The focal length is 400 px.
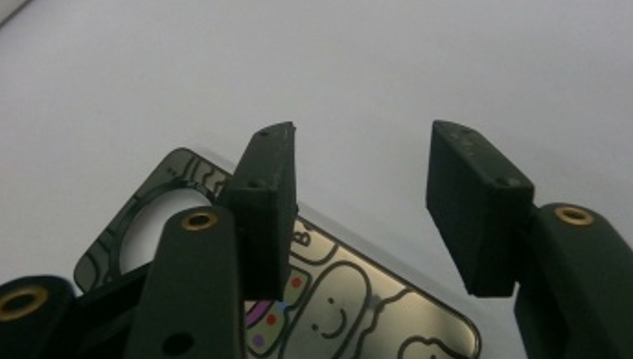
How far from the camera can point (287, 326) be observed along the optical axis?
0.15 meters

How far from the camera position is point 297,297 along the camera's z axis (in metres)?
0.15

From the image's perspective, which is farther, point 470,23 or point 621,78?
point 470,23

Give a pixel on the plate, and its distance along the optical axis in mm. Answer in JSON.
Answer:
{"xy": [350, 321], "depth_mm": 141}

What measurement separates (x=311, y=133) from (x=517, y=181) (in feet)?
0.42

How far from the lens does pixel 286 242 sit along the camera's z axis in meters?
0.09

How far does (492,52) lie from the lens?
0.18 metres

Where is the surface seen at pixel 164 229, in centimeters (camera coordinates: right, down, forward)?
(-2.7, 0.9, 7.3)

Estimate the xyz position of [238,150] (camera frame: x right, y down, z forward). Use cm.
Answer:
(-3.9, -1.5, 20.4)

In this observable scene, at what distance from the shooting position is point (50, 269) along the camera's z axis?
0.676 feet

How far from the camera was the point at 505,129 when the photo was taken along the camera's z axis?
0.17 meters

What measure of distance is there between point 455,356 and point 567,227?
76mm

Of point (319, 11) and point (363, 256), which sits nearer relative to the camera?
point (363, 256)

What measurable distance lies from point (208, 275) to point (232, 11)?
234 mm

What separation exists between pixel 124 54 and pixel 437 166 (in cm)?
24.6

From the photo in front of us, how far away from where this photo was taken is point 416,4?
0.21 metres

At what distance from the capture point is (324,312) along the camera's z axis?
14.4cm

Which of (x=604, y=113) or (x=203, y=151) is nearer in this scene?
(x=604, y=113)
